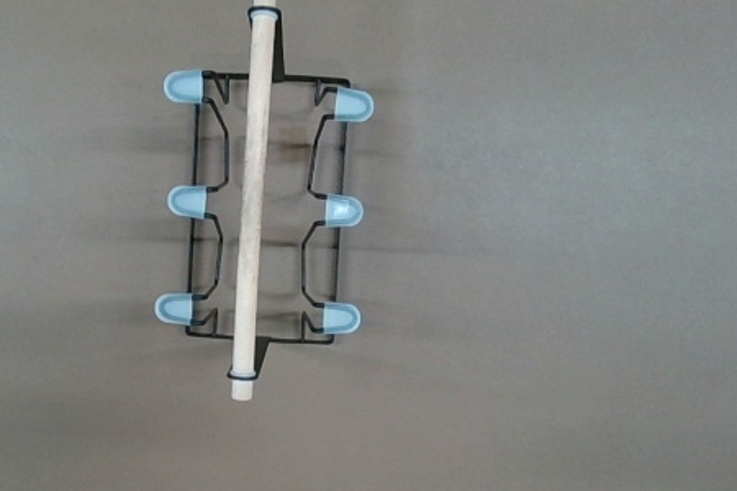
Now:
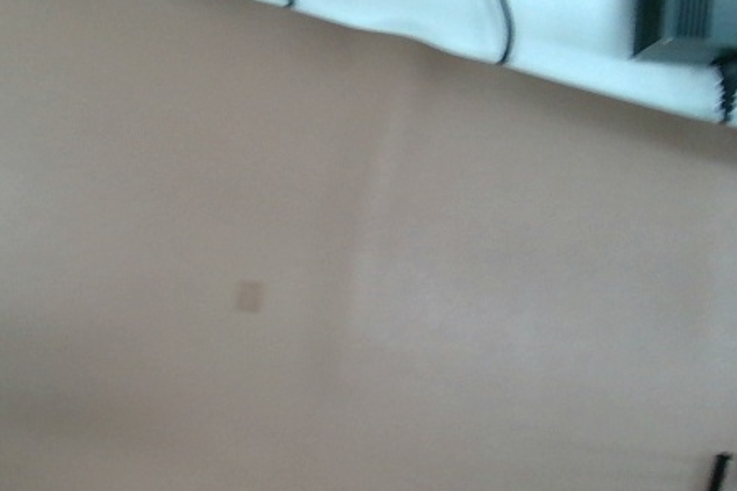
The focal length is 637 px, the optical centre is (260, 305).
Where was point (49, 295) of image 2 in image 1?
[79, 183]
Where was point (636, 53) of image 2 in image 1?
out of view
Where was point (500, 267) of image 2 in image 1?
[577, 55]
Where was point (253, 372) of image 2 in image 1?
[312, 227]
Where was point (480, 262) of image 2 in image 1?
[552, 54]
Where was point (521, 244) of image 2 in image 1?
[599, 23]
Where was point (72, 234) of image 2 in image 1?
[90, 112]
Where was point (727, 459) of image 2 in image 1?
out of view
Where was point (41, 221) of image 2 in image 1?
[54, 104]
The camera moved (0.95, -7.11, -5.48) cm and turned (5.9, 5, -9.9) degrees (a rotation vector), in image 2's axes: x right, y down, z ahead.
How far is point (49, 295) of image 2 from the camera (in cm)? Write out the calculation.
Same point in image 1: (79, 183)
Lens distortion: small
Corrected for the turn = (79, 183) rotated by (-5.9, -5, 9.9) degrees = (40, 213)
Disparity in y = 213 − 295 = -82 px
Pixels from centre = 213 − 305 = -92 px
Depth = (focal length × move down − pixels from centre × move ahead) / disparity = (637 × (-7.11) − (-92) × (-5.48)) / (-82) = (-4529.07 − 504.16) / (-82) = -5033.23 / (-82) = 61.4 cm
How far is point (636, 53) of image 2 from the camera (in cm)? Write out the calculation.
Same point in image 1: out of view, so can't triangulate
Estimated depth ≈ 61.6 cm
